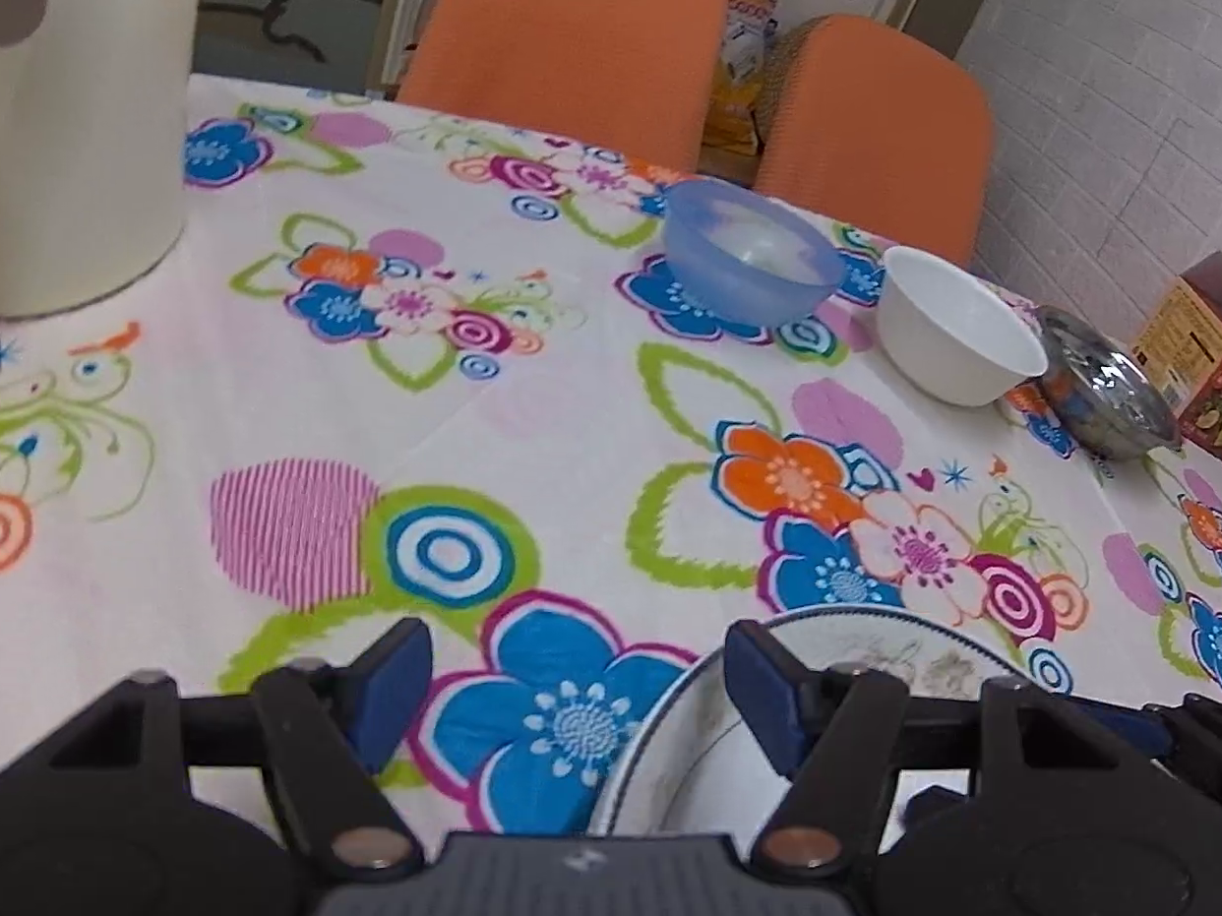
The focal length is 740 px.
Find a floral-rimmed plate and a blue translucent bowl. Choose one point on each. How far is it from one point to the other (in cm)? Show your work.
Floral-rimmed plate: at (696, 771), depth ≈ 16.0 cm
Blue translucent bowl: at (772, 243), depth ≈ 39.3 cm
Difference in the image plane ≈ 20.8 cm
Depth difference = 39.3 - 16.0 = 23.3 cm
Total distance = √(difference in the image plane² + depth difference²) = √(20.8² + 23.3²) = 31.2 cm
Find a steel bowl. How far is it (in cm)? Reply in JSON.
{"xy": [1111, 420], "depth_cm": 38.3}
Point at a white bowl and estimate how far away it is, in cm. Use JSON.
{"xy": [937, 353], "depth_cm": 35.3}
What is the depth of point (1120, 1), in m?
0.776
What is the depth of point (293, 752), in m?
0.075
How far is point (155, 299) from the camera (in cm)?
24.8
